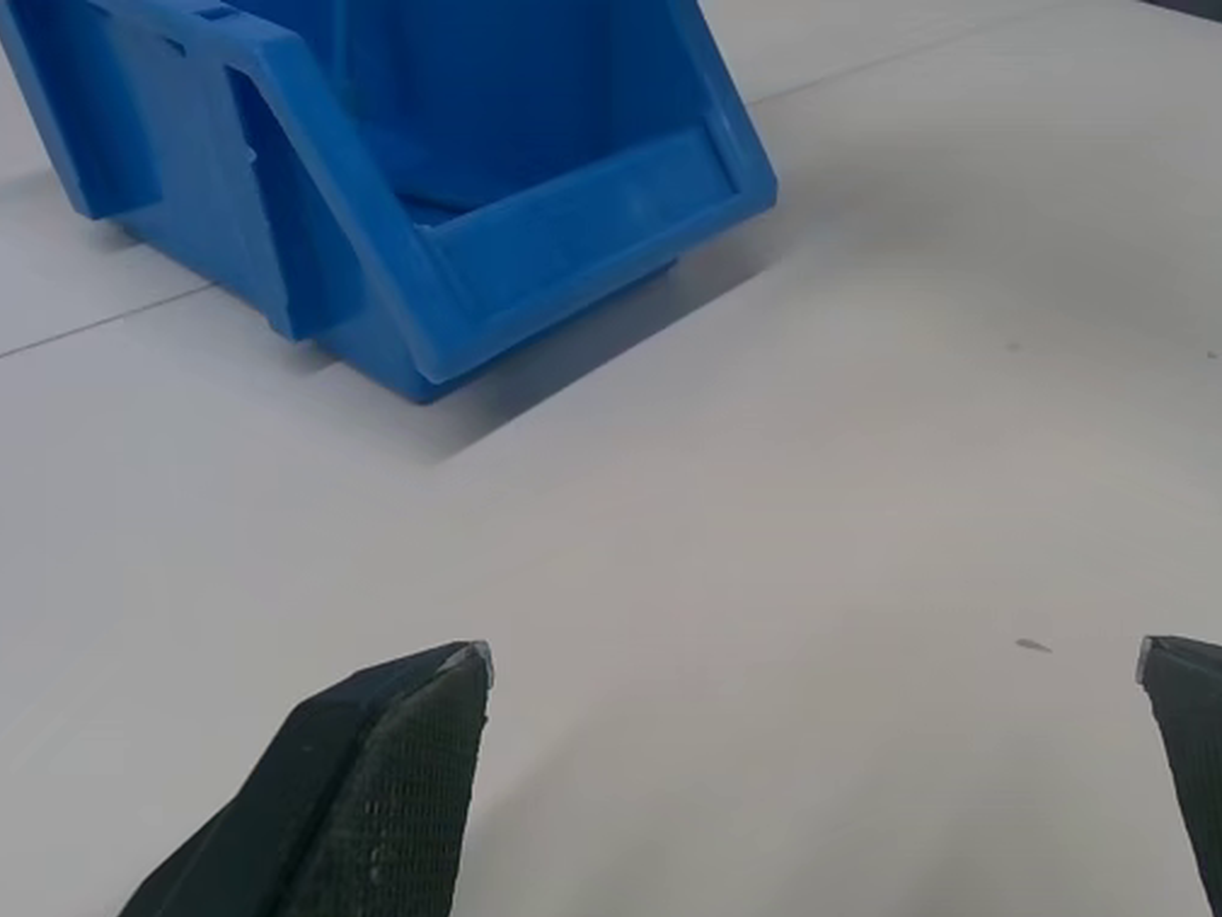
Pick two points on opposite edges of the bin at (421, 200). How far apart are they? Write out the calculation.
Real size ≈ 18.0 cm
Endpoints: (71, 200), (773, 200)
Size in pixels = 773 - 71 = 702 px
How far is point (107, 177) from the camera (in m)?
0.240
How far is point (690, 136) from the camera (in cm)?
23.7
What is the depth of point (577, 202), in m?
0.214
